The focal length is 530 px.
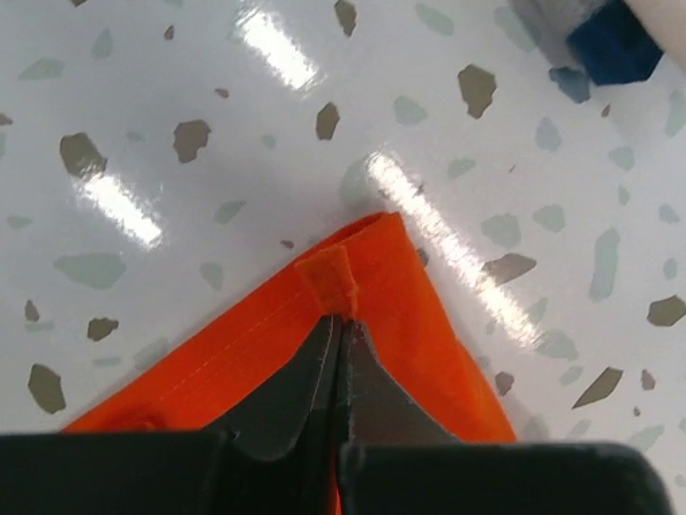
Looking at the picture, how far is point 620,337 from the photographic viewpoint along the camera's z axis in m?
0.225

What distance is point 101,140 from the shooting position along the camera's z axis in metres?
0.192

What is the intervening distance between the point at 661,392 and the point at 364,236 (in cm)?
15.9

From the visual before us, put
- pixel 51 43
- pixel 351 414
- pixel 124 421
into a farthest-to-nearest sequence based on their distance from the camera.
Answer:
pixel 124 421
pixel 51 43
pixel 351 414

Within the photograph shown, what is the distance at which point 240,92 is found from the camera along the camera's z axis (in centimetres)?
19.1

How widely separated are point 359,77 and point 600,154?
102mm

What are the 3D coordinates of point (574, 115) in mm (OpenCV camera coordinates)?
(92, -56, 202)

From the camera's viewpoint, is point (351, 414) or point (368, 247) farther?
point (368, 247)

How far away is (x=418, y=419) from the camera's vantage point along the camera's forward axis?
0.262ft

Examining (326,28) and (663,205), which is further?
(663,205)

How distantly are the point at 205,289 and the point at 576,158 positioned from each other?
156 mm

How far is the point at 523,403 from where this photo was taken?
9.03 inches

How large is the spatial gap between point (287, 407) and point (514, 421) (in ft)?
0.574

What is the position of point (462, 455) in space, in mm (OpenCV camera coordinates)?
(8, 12, 33)

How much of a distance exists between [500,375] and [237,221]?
0.128m

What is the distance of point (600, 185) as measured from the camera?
20.9 centimetres

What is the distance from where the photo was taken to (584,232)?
0.213 meters

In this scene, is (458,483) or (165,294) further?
(165,294)

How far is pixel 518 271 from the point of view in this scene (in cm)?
21.5

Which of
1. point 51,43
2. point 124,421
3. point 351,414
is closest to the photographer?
point 351,414

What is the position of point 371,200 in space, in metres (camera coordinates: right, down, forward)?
(0.011, -0.022, 0.204)

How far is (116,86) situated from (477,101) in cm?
13.2

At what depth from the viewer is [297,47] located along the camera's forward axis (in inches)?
7.43
